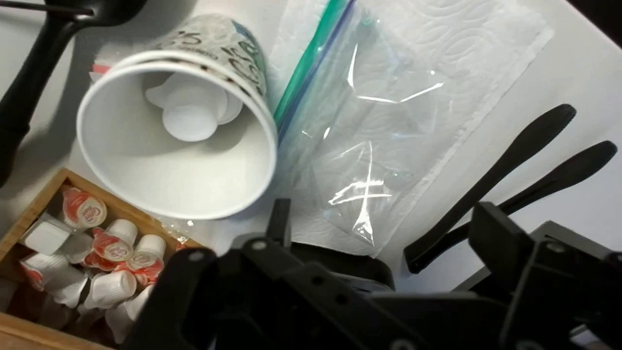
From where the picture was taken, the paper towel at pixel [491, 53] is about 0.270 metres away.
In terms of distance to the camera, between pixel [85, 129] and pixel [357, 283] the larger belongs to pixel [357, 283].
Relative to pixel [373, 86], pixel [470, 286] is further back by 0.176 metres.
